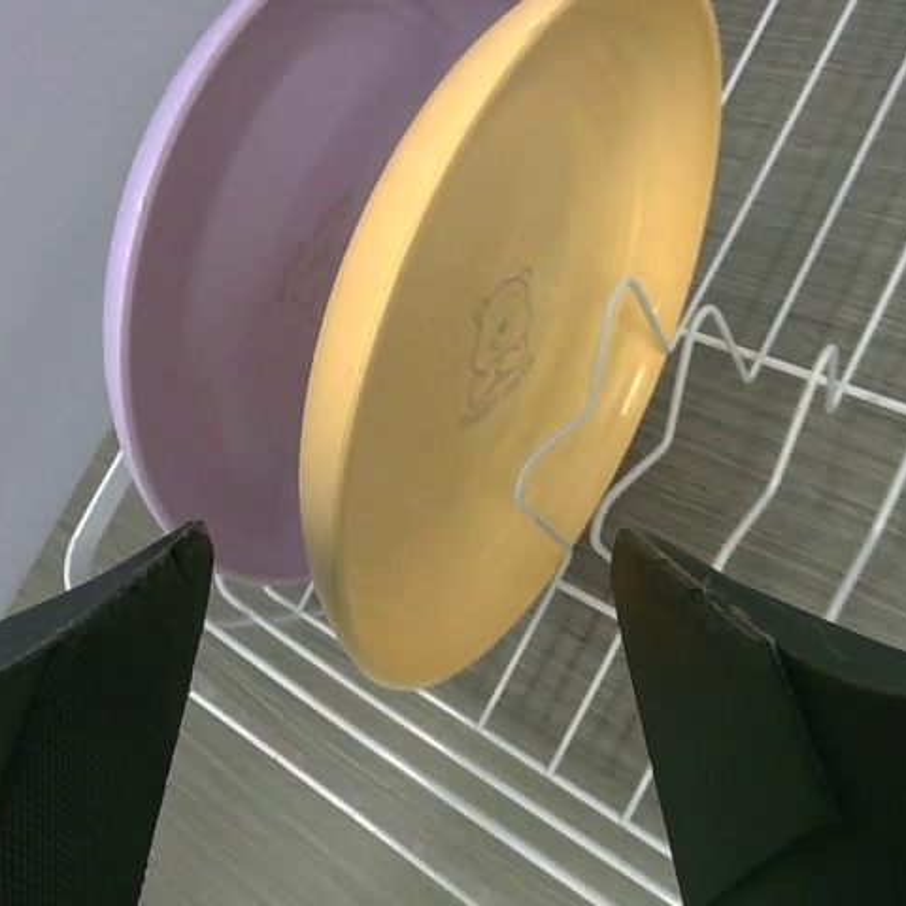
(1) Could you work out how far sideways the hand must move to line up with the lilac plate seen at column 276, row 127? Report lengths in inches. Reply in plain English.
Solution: Approximately 1.4 in to the left.
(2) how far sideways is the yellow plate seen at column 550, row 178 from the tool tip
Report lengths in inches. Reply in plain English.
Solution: 1.4 in to the right, approximately.
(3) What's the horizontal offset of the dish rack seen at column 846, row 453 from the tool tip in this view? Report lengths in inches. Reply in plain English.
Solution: Approximately 6.2 in to the right.
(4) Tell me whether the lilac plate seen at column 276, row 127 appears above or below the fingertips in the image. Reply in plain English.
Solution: The lilac plate seen at column 276, row 127 appears above the fingertips in the image.
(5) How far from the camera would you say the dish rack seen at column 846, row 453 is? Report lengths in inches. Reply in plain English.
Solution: Roughly 10.8 in.
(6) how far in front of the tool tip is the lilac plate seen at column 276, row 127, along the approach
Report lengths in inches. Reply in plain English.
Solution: 3.9 in in the pointing direction.
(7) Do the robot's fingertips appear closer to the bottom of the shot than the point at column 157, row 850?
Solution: No.
